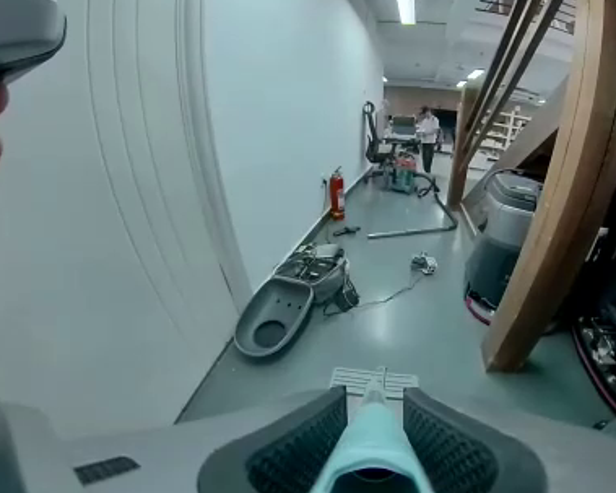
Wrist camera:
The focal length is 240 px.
How far does point (389, 106) lie from the point of view of this shot (centimetres)? -> Somewhere near 391 cm.
Is point (457, 257) or is point (234, 396) the farther one from the camera? -> I think point (457, 257).
Which is more close to camera, point (332, 91) or point (294, 184)? -> Point (294, 184) is closest.
what depth is point (249, 139) at
Give it in centimetres. -> Depth: 143 cm.
Is distance camera to point (194, 100) smaller than 61 cm? Answer yes or no. -> no
Point (457, 257) to point (249, 139), how far (centimetres)? -> roughly 187 cm
